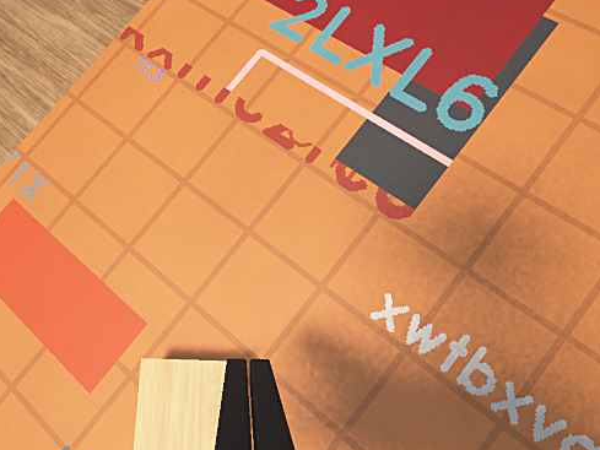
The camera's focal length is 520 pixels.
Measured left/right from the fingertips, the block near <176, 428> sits 2.7 centimeters left.
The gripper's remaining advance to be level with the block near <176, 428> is 4.0 centimeters.
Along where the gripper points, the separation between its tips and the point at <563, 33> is 10.2 centimeters.
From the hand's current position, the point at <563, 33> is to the right.
